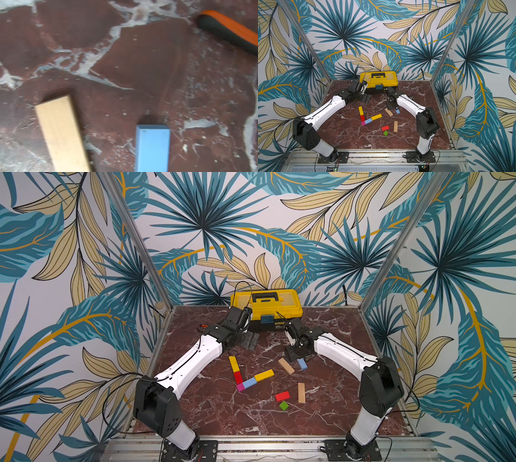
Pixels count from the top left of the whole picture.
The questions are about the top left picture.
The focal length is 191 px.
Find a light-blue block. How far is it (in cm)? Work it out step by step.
Location: (152, 159)
Edge pixels: (135, 160), (168, 161)
Apparent span = sqrt((168 - 135)**2 + (161 - 160)**2) = 33 px
Real span ~ 3.1 cm
Distance = focal length * real span / apparent span = 191 * 3.1 / 33 = 17.9 cm
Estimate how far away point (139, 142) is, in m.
0.175
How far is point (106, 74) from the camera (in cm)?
18.0
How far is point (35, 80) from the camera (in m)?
0.175
